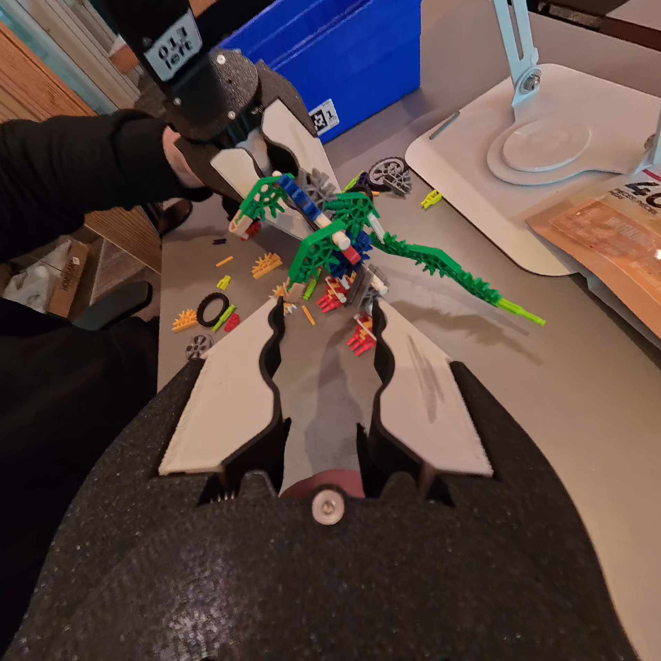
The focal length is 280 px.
**Of the point at (x=425, y=212) and the point at (x=528, y=591), which lies nearer to the camera? Tell me briefly.**
That would be the point at (x=528, y=591).

**Judge whether the point at (x=489, y=361) lies more than 0.3 m away from the camera. Reply YES or NO.**
NO.

**Measure how far the point at (x=528, y=591) and the point at (x=425, y=212) are from each other. Tell me briefly.**
roughly 0.285 m

**Checking: how far is the point at (x=619, y=25) from my camera right now? Tell me briefly.**
0.274 m from the camera.

**how far away is the point at (x=645, y=528) from the camera in this shot
Tell me briefly.**
Roughly 0.139 m.

**I want to know how far the point at (x=92, y=124) is from the camera. Tell me briefly.**
Depth: 0.303 m.

**What's the depth of the point at (x=160, y=184) in this frame? Tell me briefly.**
Around 0.320 m.

